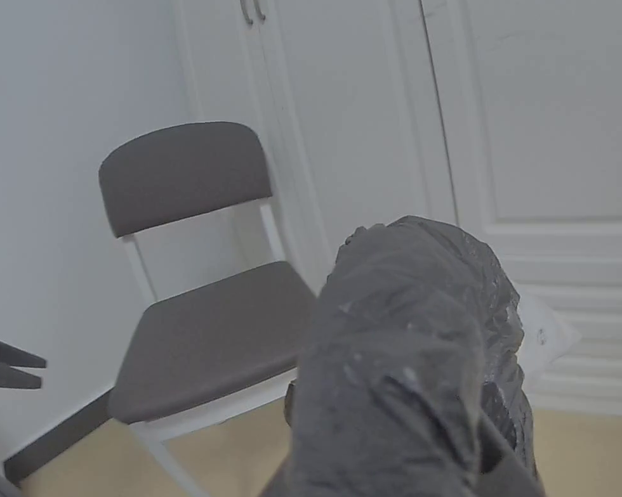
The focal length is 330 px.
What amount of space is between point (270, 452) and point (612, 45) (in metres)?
1.13

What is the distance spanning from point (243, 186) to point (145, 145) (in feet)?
0.81

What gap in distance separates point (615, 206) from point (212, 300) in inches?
30.94

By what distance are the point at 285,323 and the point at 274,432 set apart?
506 mm

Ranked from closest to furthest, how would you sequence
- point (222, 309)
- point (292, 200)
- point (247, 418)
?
point (222, 309) → point (292, 200) → point (247, 418)

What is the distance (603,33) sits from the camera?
26.4cm

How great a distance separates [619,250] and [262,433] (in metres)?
0.96

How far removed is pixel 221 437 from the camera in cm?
93.6

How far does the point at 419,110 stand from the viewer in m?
0.51

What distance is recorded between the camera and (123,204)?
72.0 cm

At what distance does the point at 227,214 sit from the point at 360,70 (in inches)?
26.26

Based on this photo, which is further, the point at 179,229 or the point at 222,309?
the point at 179,229

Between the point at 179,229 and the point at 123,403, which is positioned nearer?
the point at 123,403

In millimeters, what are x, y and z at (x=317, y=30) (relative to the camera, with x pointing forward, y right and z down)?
(571, -6, -430)

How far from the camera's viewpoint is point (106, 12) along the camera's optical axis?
2.927 feet

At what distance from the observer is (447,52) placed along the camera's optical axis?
430 mm

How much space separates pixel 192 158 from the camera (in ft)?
2.42

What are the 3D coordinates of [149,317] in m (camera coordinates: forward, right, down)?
(0.743, -0.366, 0.163)

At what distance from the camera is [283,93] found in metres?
0.71

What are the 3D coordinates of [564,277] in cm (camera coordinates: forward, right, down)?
(46.5, 42.6, 7.1)

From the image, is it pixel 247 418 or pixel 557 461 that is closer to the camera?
pixel 557 461

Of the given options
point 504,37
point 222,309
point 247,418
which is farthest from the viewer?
point 247,418

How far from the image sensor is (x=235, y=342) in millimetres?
576
